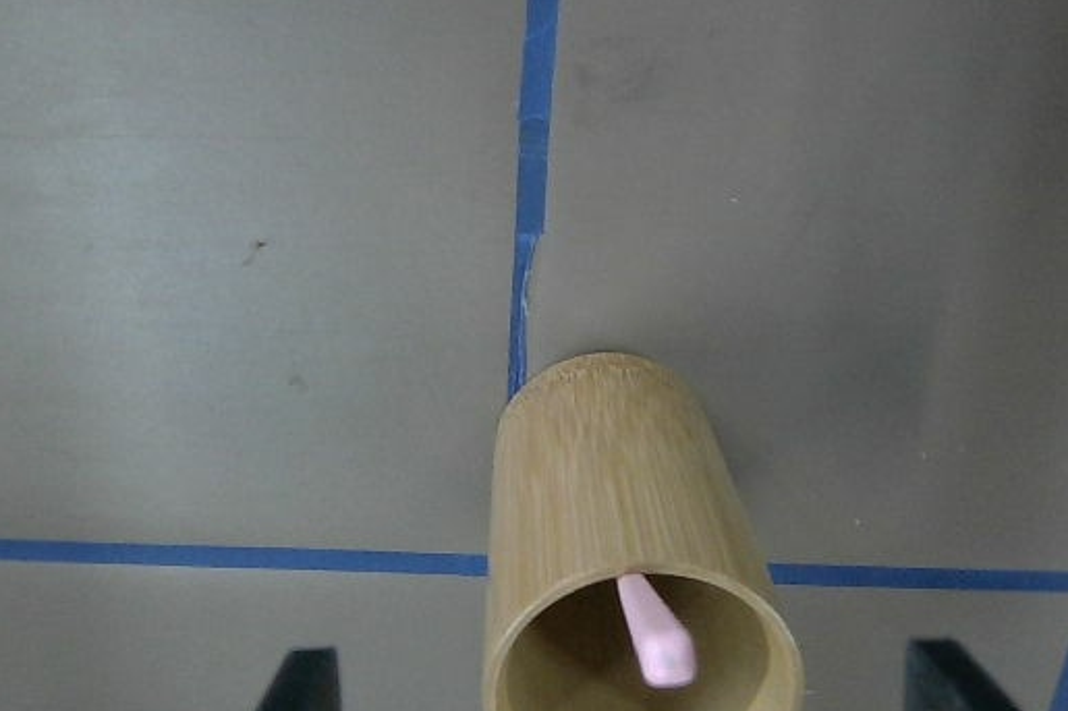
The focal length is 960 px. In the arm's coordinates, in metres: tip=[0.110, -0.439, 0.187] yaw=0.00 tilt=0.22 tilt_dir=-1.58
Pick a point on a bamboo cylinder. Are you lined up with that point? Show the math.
Bamboo cylinder: at (612, 486)
Spot straight below the gripper: (579, 316)
Error right in the picture ≈ 0.006 m
Error up in the picture ≈ -0.020 m
Picture right, in the arm's axes = (cos(yaw), sin(yaw)) = (cos(0.00), sin(0.00)) = (1.000, 0.000)
Picture up, in the arm's axes = (-sin(yaw), cos(yaw)) = (0.000, 1.000)
Move = error right * picture right + error up * picture up = 0.006 * (1.000, 0.000) + (-0.020) * (0.000, 1.000) = (0.006, -0.020) m
New position = tip + move = (0.110, -0.439) + (0.006, -0.020) = (0.116, -0.459) m
Distance to move = sqrt(0.006^2 + (-0.020)^2) = 0.021 m
Lined up (within 0.02 m)? 0.021 >= 0.02, so no
